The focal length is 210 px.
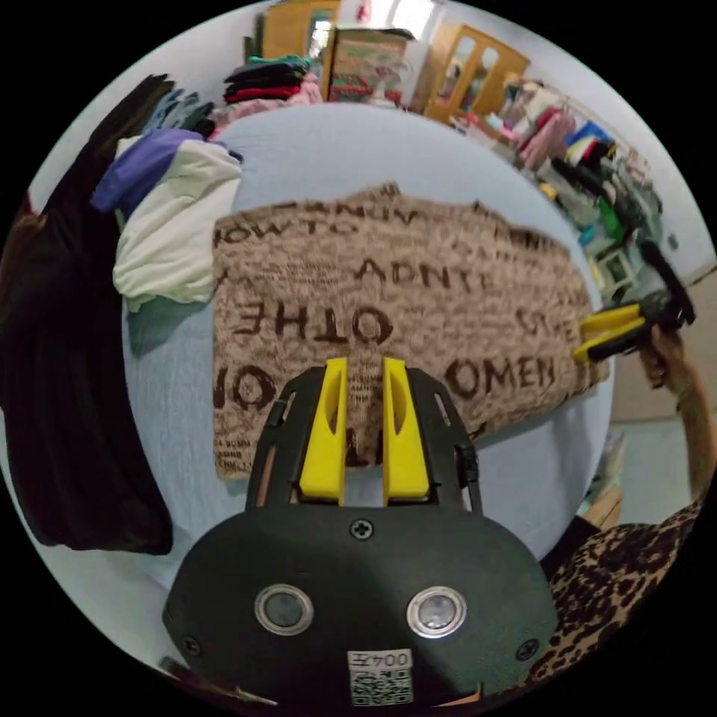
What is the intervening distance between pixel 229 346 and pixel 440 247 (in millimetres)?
271

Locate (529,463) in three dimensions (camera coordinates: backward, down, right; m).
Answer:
(-0.214, 0.133, 0.232)

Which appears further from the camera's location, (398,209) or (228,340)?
(398,209)

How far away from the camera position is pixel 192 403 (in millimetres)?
186

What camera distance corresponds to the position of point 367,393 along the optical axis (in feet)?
0.61

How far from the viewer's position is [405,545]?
0.04 m

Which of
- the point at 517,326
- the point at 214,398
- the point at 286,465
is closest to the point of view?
the point at 286,465

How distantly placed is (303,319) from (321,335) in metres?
0.02

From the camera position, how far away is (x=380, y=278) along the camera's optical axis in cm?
21.1

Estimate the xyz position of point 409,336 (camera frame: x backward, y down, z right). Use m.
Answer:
(-0.199, -0.029, 0.048)

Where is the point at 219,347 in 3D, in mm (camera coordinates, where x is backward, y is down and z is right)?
(-169, -17, -130)

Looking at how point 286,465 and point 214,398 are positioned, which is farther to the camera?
point 214,398

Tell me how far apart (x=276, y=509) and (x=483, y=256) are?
0.34 m

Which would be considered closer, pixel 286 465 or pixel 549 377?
pixel 286 465

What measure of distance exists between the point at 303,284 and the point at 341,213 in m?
0.12

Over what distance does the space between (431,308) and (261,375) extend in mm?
180

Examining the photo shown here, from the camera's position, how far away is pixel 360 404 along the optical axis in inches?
7.18

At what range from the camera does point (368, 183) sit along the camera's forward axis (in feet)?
0.90

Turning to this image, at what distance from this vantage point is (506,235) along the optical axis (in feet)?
0.90

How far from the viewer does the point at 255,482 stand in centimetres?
6.2

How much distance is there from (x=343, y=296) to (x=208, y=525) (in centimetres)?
30.4

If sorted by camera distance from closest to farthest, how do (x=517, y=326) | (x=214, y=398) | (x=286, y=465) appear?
(x=286, y=465), (x=214, y=398), (x=517, y=326)

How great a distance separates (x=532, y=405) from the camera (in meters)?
0.20
